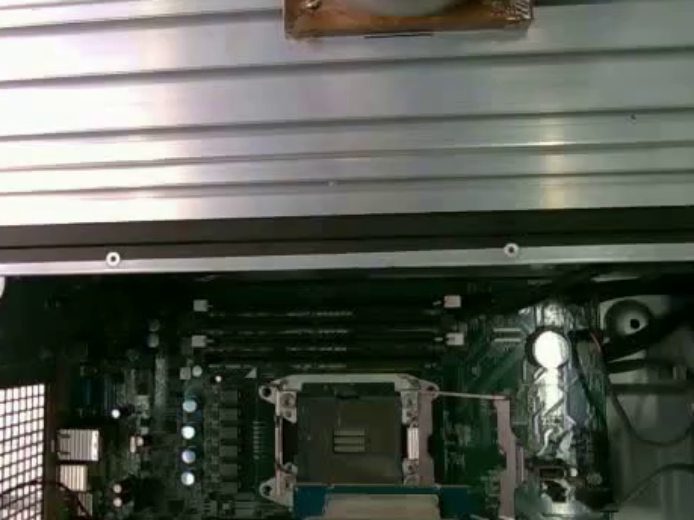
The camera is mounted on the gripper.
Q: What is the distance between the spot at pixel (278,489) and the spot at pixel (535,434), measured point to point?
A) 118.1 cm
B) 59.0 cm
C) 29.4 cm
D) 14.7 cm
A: D) 14.7 cm
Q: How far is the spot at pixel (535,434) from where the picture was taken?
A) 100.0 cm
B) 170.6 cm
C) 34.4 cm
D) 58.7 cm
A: C) 34.4 cm
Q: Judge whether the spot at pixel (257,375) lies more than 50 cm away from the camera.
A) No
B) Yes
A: A) No
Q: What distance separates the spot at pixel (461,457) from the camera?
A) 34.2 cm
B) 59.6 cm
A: A) 34.2 cm
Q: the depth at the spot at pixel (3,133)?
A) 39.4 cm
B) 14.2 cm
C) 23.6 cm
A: A) 39.4 cm
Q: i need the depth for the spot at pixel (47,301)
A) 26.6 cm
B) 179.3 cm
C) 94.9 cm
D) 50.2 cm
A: A) 26.6 cm
